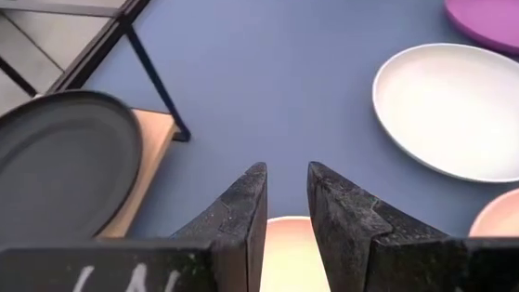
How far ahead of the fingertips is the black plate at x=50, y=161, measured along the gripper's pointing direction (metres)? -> 0.178 m
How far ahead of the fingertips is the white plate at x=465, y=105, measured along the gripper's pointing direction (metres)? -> 0.246 m
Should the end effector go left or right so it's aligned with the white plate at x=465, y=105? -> Right
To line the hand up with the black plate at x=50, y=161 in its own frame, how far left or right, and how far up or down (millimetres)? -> Left: 226 mm / down: 81 mm
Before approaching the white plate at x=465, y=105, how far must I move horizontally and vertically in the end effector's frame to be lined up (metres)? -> Right: 0.233 m / down: 0.041 m
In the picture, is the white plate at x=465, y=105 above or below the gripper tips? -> Above
